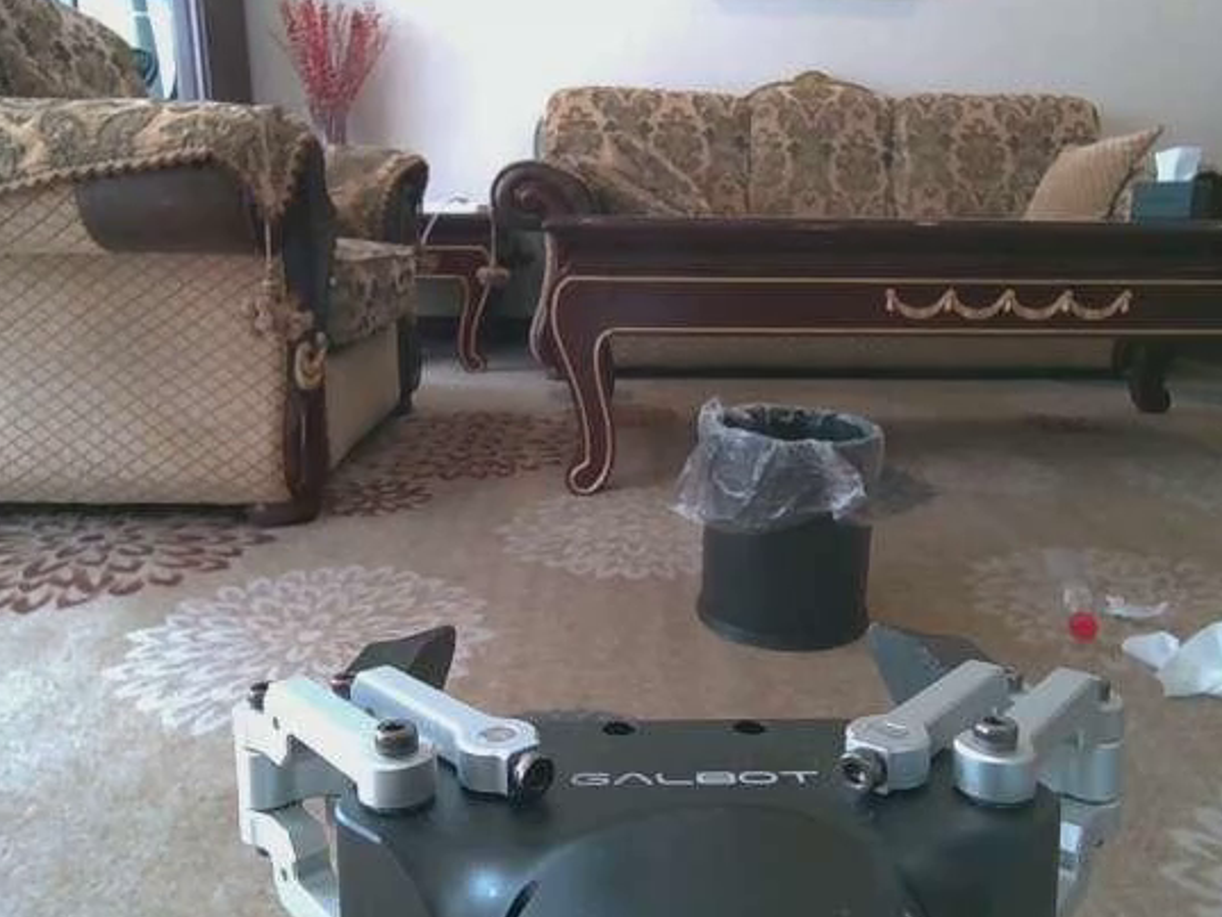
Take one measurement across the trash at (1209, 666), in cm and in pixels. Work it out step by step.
Real span ≈ 7.7 cm
Opposite edges: (1208, 693), (1212, 625)
Apparent span = √((1212 − 1208)² + (693 − 625)²) = 68 px
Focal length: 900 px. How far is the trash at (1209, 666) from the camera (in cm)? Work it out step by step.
Depth = focal length × real span ÷ apparent span = 900 × 7.7 ÷ 68 = 101.9 cm
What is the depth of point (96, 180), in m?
1.20
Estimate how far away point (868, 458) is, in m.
1.06
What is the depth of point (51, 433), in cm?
141.4
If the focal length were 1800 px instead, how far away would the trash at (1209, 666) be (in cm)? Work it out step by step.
Depth = focal length × real span ÷ apparent span = 1800 × 7.7 ÷ 68 = 203.8 cm
